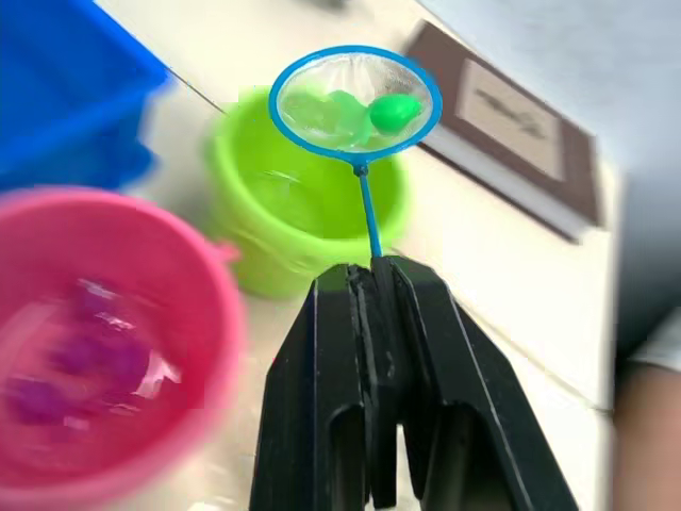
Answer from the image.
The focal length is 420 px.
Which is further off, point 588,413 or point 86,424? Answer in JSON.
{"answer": "point 588,413"}
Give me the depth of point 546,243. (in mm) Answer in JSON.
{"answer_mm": 436}
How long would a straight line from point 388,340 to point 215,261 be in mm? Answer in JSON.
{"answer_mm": 122}
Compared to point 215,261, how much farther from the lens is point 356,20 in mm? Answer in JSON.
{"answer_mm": 320}
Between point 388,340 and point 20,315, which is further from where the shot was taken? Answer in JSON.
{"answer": "point 20,315"}
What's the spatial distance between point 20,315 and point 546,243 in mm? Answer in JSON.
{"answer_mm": 441}
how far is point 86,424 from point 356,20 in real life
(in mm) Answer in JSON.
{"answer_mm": 487}
